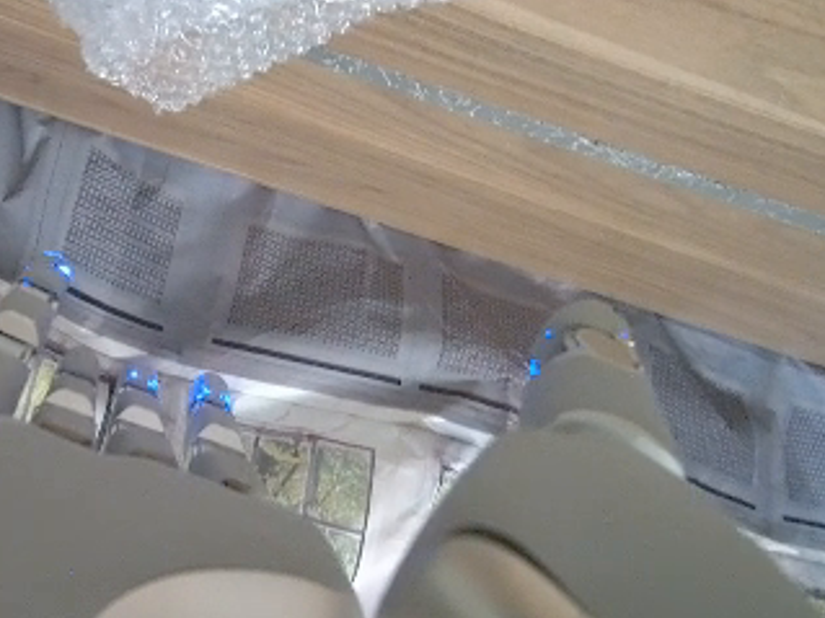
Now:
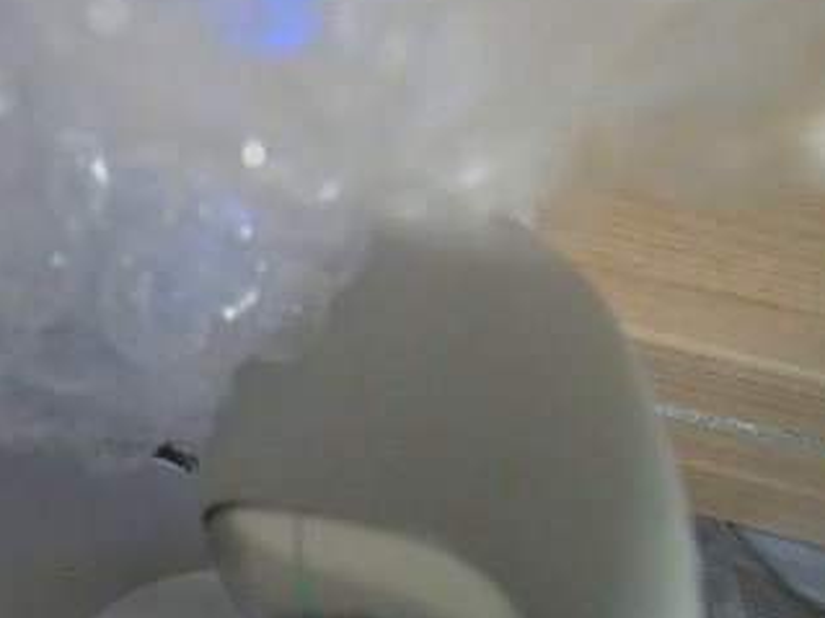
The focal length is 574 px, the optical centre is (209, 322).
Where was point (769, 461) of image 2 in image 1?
[698, 224]
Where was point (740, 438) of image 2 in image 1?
[678, 193]
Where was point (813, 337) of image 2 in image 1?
[751, 48]
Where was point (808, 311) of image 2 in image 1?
[750, 13]
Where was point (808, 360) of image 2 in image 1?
[744, 81]
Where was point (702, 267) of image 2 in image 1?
out of view
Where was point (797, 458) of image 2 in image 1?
[722, 218]
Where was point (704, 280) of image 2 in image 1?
out of view
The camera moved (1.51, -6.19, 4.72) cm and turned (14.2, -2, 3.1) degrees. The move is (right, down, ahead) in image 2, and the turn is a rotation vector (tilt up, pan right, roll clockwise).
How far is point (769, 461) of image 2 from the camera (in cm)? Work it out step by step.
Match in image 1: (698, 224)
Lens distortion: small, but non-square pixels can throw off triangulation
Depth ~ 35.4 cm
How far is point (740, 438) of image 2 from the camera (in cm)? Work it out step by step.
Match in image 1: (678, 193)
Lens distortion: small, but non-square pixels can throw off triangulation
Depth ~ 32.4 cm
